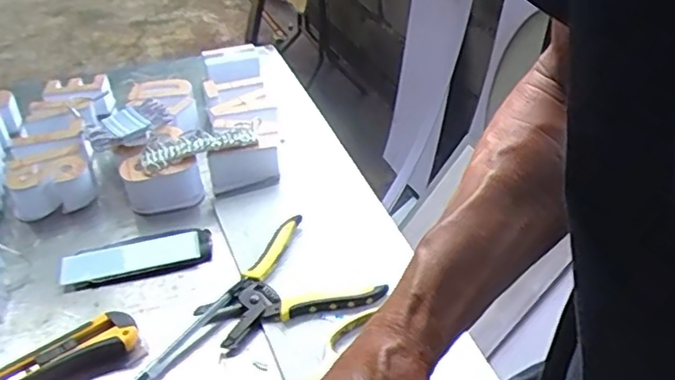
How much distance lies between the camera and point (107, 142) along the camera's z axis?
718mm

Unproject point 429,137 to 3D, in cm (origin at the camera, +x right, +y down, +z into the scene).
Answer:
(27.5, -15.8, 182.5)

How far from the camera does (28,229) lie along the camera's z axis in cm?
67.9

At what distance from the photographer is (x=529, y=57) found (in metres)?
1.479

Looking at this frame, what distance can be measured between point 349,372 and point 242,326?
284mm

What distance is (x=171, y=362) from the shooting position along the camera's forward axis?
0.517 metres

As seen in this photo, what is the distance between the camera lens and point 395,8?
86.75 inches

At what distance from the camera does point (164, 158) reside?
0.691 meters

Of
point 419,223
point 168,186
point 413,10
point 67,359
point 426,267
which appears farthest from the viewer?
point 413,10

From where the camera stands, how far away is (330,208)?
76.7cm

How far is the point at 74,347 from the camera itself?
1.691ft

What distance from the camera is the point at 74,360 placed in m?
0.512

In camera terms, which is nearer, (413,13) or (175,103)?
(175,103)

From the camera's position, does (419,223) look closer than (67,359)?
No

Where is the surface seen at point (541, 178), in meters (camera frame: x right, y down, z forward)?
(0.121, -0.007, 0.360)

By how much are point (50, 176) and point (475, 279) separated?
1.765ft

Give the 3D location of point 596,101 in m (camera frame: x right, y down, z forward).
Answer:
(0.123, -0.042, 0.288)

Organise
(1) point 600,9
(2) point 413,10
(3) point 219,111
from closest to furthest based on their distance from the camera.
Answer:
1. (1) point 600,9
2. (3) point 219,111
3. (2) point 413,10

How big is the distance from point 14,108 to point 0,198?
0.596 feet

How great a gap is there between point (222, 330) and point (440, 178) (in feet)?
3.814

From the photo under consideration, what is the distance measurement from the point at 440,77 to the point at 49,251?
1.587 m

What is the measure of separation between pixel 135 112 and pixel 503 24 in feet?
3.309

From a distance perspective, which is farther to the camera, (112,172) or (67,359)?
(112,172)
